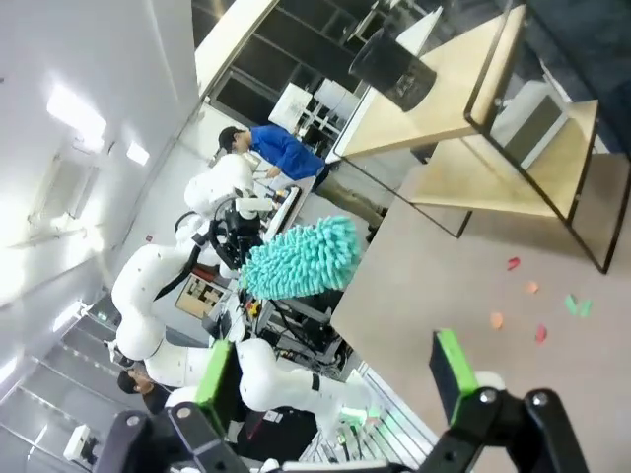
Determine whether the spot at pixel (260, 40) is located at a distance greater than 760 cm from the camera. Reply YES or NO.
NO

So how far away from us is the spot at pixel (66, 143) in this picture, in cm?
213.6 cm

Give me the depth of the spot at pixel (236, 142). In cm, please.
249.4 cm

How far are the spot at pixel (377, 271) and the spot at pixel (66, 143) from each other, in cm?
247.8 cm

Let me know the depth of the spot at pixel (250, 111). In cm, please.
570.9 cm

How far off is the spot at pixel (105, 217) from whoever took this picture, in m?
3.770 m

